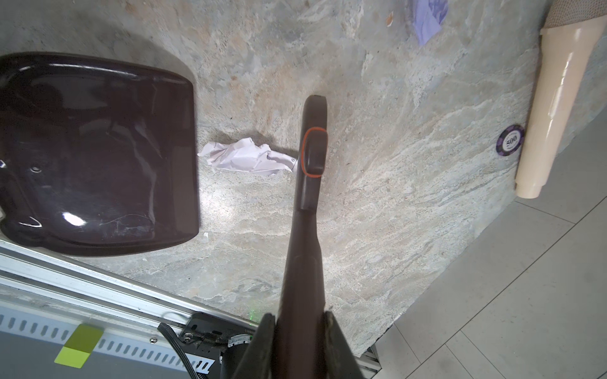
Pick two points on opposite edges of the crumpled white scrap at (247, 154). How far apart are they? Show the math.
Actual span ≈ 3.7 cm
Edges: (245, 172), (250, 138)
Apparent span = √((250 − 245)² + (172 − 138)²) = 34 px
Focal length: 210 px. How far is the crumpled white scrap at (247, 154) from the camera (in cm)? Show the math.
Distance = focal length × actual span / apparent span = 210 × 3.7 / 34 = 22.9 cm
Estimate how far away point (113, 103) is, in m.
0.196
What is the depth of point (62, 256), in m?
0.249
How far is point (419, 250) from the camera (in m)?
0.353
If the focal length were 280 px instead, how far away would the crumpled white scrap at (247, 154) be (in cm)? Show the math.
Distance = focal length × actual span / apparent span = 280 × 3.7 / 34 = 30.5 cm
